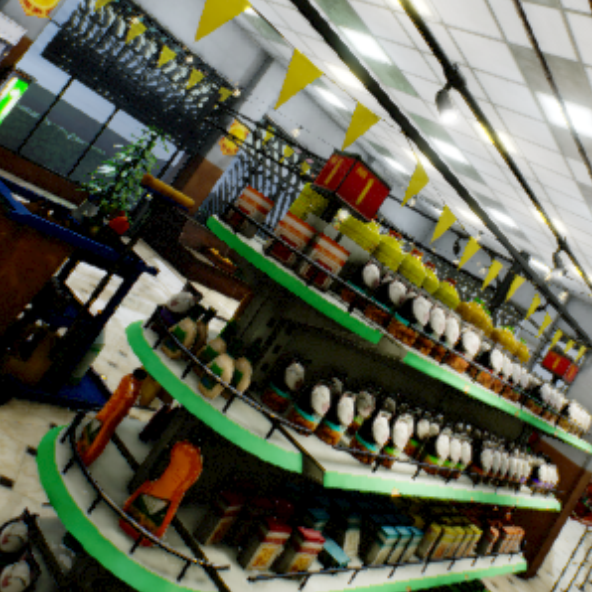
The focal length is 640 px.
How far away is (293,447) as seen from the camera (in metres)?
2.78

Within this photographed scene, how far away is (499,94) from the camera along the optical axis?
776 centimetres

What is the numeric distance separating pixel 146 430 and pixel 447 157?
1045 centimetres

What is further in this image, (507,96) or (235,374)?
(507,96)

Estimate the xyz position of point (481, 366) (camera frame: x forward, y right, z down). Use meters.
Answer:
(3.44, 1.01, 0.35)

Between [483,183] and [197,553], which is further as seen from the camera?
[483,183]

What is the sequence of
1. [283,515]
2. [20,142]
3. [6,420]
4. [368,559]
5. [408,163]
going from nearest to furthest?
[283,515] → [368,559] → [6,420] → [20,142] → [408,163]

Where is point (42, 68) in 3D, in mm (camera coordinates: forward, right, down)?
(47159, -18684, -17155)

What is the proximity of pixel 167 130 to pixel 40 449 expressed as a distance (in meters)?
11.3

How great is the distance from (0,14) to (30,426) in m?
7.36

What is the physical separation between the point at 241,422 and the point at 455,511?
3.15 m

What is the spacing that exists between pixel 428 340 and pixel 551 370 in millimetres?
3918

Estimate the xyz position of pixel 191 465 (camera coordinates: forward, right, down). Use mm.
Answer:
(2747, -391, 635)

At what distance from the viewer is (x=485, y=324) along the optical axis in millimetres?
5254

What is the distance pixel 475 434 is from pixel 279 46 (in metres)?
9.99

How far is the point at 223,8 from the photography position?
95.0 inches

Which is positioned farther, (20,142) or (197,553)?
(20,142)

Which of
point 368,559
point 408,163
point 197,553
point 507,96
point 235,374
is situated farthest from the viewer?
point 408,163

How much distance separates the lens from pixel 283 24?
36.0 ft

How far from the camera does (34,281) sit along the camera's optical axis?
14.6 ft

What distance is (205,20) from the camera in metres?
2.40

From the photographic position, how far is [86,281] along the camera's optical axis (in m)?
8.74

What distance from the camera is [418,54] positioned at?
324 inches
